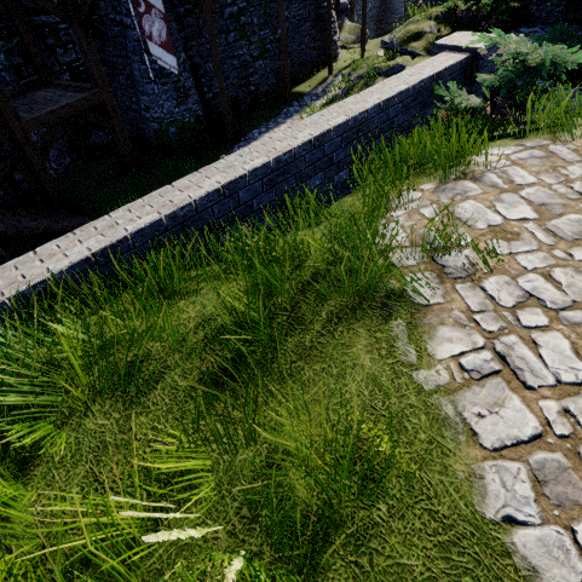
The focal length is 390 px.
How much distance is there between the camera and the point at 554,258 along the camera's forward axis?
9.51 feet

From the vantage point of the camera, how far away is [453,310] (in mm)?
2632

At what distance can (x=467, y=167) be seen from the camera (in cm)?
381

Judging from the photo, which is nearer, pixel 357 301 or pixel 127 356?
pixel 127 356

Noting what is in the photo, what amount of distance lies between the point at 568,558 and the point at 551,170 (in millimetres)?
3387

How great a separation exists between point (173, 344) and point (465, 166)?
324 cm

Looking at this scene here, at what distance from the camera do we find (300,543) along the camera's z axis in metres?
1.68

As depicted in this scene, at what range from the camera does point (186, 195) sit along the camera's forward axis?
407 centimetres

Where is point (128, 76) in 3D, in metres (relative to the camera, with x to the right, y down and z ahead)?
(-6.41, -8.49, 14.60)

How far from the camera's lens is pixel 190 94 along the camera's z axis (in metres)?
14.4

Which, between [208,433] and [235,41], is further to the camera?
[235,41]

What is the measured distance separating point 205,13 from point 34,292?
12729mm

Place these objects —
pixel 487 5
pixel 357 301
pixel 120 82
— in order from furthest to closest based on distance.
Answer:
pixel 120 82 > pixel 487 5 > pixel 357 301

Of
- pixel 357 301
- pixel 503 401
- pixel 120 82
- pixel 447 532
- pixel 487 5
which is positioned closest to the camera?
pixel 447 532

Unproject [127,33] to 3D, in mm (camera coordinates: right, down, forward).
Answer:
(-5883, -9299, 13190)

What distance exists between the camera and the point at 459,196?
11.9 feet

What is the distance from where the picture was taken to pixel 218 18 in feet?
49.2

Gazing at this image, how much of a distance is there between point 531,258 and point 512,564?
2.04 meters

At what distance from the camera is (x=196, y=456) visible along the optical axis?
6.81 feet

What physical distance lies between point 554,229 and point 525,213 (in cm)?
27

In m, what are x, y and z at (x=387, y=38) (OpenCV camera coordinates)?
(3.88, -10.19, 14.89)

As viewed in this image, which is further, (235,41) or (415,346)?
(235,41)

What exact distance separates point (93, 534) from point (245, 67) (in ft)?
61.5
